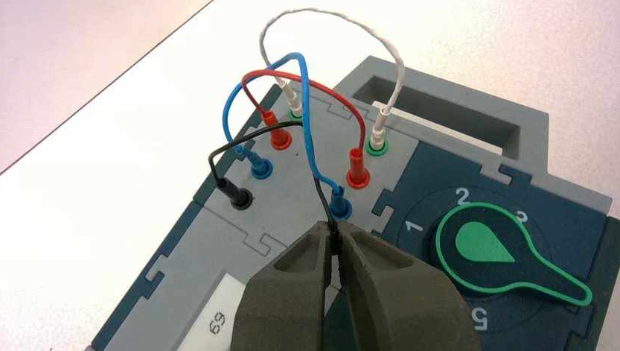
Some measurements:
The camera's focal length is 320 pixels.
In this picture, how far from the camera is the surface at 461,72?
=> Roughly 30.9 cm from the viewpoint.
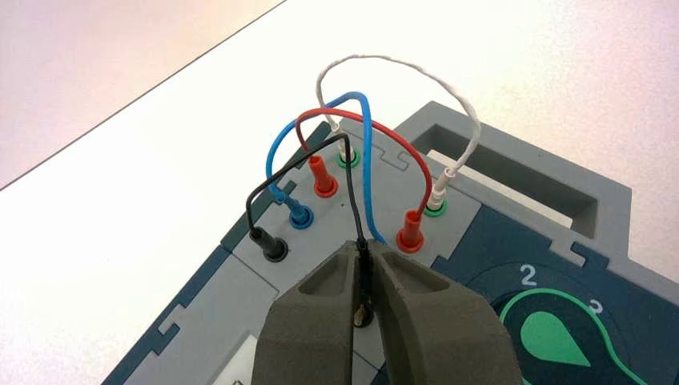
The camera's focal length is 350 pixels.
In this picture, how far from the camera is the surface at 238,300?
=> Roughly 18.1 cm from the viewpoint.
